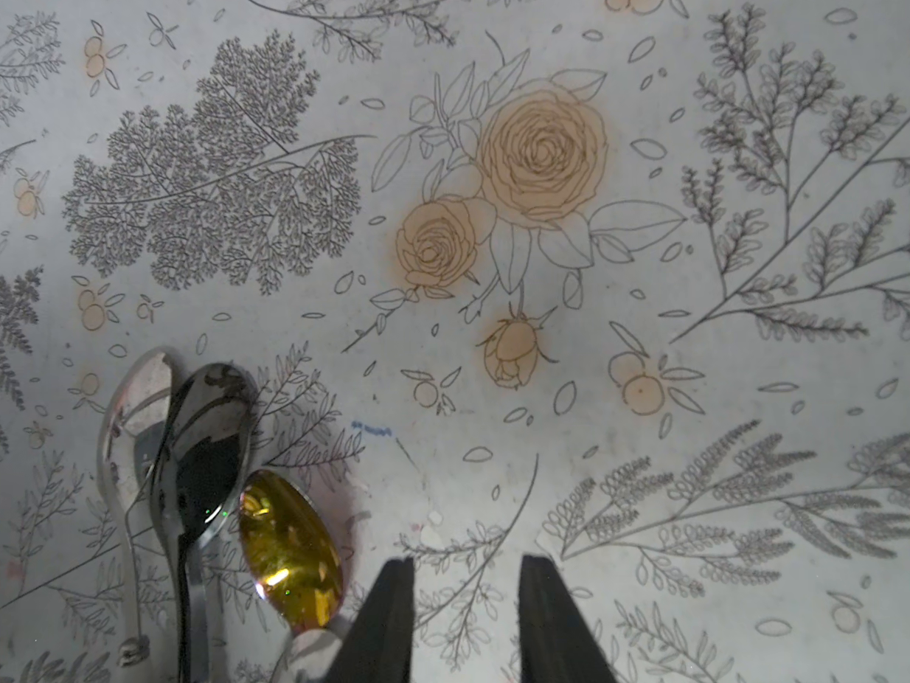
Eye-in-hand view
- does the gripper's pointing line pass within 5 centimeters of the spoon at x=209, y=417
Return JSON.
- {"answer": false}
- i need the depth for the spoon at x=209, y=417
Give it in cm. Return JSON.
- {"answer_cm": 16.5}
